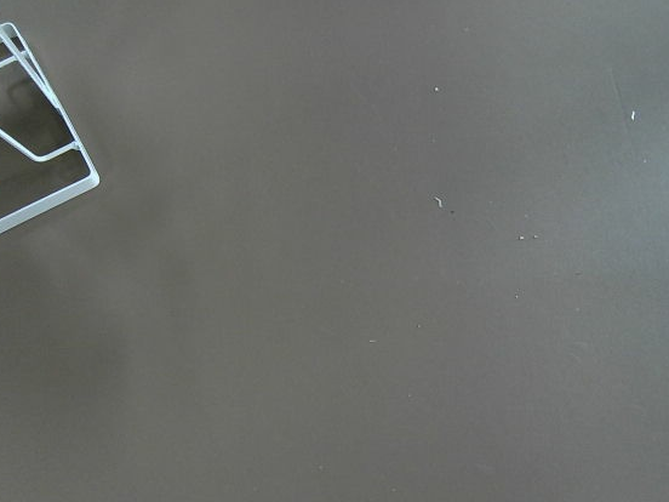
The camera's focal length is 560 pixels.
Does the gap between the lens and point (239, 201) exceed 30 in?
No.

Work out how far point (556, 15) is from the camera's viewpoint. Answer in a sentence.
Point (556, 15) sits 0.432 m from the camera.

